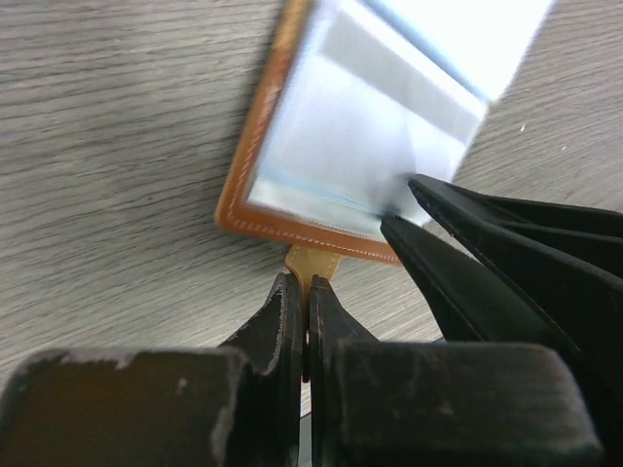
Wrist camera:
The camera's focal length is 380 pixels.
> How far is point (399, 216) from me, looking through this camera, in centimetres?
16.4 cm.
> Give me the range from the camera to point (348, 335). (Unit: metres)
0.085 m.
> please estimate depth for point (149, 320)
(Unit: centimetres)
13.4 cm.
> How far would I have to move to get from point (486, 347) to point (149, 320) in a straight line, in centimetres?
12.5 cm.
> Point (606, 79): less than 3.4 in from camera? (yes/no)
No.
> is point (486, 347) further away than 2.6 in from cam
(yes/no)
No.
